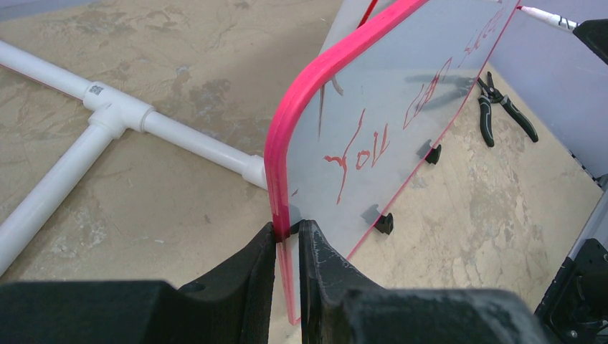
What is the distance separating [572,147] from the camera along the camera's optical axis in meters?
0.636

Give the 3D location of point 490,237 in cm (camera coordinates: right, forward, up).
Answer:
(27.6, 46.3, -9.5)

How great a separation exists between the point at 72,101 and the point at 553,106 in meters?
0.825

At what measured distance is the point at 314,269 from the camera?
0.091 meters

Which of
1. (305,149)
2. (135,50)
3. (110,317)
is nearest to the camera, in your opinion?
(110,317)

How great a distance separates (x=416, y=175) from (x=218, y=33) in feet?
1.187

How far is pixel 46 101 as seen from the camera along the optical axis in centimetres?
34.0

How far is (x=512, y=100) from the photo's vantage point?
2.004 feet

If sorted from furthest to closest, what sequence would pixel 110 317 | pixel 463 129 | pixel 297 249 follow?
pixel 463 129 → pixel 297 249 → pixel 110 317

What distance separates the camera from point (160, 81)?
392 millimetres

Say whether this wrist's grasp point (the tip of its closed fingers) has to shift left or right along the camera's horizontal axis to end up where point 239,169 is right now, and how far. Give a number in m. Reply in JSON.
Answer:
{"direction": "left", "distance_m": 0.074}

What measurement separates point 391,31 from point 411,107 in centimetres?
9.4

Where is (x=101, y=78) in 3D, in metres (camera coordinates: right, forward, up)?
(-0.252, 0.370, 0.117)

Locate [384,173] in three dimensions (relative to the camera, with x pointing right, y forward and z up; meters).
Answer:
(0.064, 0.258, 0.001)

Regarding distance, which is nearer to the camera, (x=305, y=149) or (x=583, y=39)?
(x=305, y=149)

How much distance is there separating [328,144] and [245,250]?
55mm

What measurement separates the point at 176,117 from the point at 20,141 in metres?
0.155

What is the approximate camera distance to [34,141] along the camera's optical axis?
1.058ft

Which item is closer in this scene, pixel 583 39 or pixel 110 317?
pixel 110 317

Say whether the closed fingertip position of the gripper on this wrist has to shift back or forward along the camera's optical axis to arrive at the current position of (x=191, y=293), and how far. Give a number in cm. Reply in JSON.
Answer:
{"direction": "back", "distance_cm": 8.1}

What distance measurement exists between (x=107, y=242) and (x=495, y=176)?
1.839ft

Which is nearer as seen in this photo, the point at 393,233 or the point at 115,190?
the point at 115,190

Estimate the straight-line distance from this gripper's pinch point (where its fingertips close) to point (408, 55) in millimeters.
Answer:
102

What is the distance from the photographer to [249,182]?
0.371 m

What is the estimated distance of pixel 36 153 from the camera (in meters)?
0.319

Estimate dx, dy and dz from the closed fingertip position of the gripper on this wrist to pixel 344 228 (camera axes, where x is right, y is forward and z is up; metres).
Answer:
(0.036, 0.090, -0.017)

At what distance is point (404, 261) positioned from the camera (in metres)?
0.403
